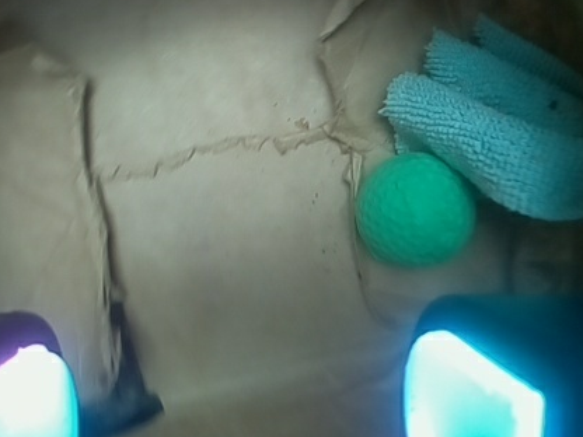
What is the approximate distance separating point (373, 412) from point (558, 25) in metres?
0.16

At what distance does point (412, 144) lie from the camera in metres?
0.17

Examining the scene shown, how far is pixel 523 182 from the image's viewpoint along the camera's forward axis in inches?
5.34

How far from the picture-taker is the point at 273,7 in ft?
0.60

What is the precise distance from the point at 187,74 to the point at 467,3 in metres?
0.11

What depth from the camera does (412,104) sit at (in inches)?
6.43

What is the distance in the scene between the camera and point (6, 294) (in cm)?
18.7

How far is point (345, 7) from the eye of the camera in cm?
16.3

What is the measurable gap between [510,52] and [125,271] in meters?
0.17

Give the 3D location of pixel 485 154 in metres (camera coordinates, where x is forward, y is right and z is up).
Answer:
(0.142, 0.057, 0.019)

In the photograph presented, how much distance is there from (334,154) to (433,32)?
5.8 cm

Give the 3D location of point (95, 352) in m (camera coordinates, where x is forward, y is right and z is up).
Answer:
(0.190, -0.082, -0.057)

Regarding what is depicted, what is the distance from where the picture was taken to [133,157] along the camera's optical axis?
0.617 feet

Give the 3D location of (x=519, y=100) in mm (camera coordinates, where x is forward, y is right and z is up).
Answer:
(151, 72, 37)

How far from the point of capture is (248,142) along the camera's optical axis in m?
0.19

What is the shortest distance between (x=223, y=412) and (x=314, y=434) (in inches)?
1.49

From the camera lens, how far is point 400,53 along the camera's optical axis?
181 millimetres
